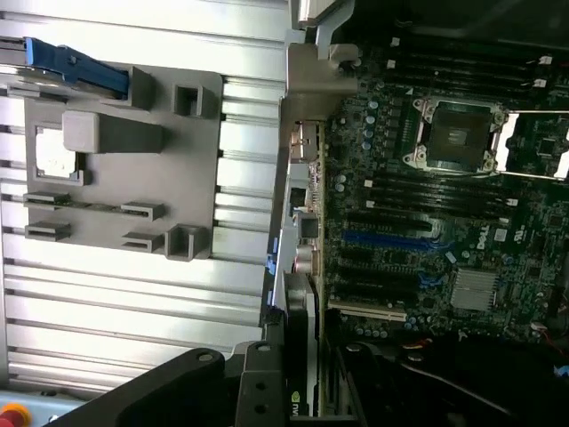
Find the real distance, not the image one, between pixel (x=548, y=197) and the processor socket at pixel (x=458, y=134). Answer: around 4.7in
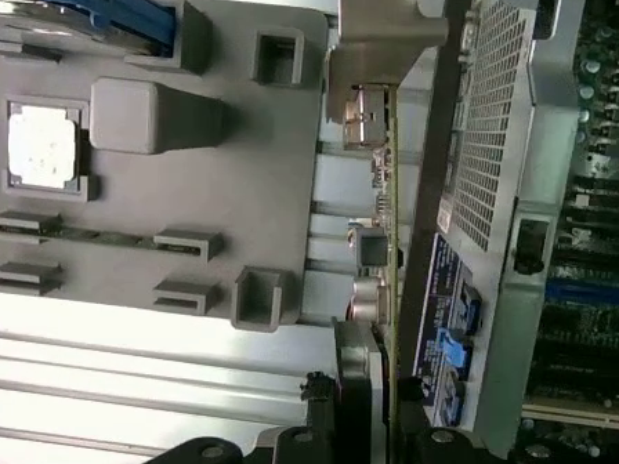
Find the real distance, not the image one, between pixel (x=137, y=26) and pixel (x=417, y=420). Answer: around 9.1in
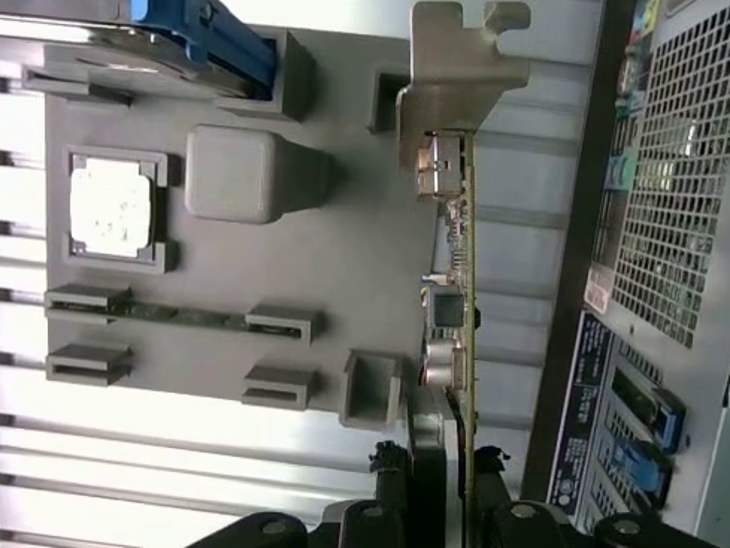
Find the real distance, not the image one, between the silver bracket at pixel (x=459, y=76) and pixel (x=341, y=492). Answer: around 11.8in
